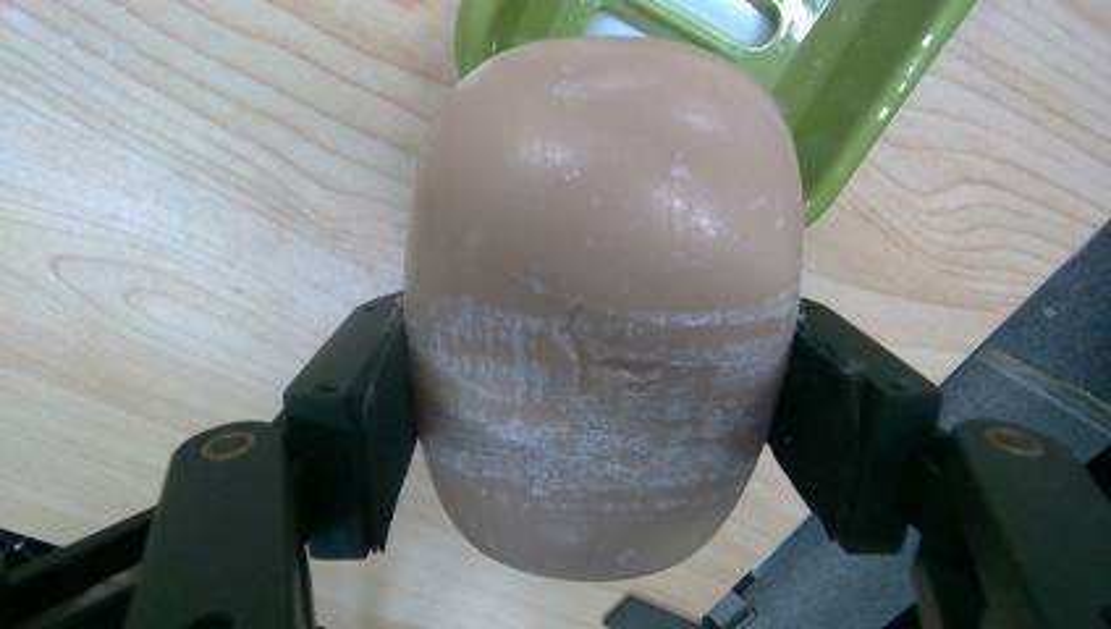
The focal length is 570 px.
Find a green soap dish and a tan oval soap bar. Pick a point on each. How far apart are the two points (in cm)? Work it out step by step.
Green soap dish: pixel (868, 90), depth ≈ 12.1 cm
Tan oval soap bar: pixel (603, 300), depth ≈ 7.0 cm
Offset in the image plane ≈ 7.7 cm
Depth offset = 12.1 − 7.0 = 5.1 cm
Total distance = √(offset in the image plane² + depth offset²) = √(7.7² + 5.1²) = 9.2 cm
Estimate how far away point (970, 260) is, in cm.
17.6
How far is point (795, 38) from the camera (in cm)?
13.4
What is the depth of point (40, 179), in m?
0.162
